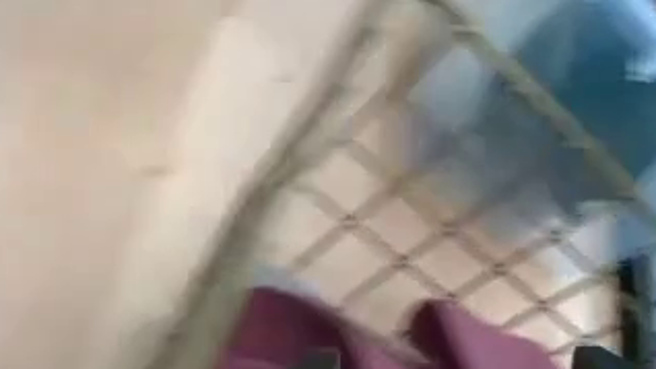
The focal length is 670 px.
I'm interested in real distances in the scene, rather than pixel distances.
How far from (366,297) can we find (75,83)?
0.483 feet

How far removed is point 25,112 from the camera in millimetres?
249

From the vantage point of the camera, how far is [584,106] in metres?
0.279

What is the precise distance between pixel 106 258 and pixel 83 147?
0.142 ft

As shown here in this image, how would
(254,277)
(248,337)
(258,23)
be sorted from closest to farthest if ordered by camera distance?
1. (248,337)
2. (254,277)
3. (258,23)

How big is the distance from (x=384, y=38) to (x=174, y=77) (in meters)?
0.142

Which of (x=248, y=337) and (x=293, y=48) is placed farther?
(x=293, y=48)

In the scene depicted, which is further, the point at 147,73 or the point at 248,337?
the point at 147,73

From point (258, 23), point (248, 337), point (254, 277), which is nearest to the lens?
point (248, 337)

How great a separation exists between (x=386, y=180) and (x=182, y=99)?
108 mm

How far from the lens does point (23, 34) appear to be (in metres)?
0.262

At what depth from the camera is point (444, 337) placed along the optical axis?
0.705 feet

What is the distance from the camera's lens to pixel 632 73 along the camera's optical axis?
0.251 metres

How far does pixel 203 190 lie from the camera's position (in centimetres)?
27.6

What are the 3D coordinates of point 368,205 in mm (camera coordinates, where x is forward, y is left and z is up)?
(326, -20, -11)

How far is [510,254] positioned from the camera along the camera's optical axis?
0.370 m

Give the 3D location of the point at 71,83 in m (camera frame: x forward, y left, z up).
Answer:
(0.264, 0.095, 0.037)

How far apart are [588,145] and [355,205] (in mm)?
126

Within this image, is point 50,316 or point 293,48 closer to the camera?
point 50,316

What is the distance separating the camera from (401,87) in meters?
0.379

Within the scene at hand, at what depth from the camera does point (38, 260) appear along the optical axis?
0.746 ft

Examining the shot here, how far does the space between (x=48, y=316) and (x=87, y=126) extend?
0.074 meters

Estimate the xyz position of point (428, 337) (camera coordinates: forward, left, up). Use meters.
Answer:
(0.223, -0.035, -0.053)
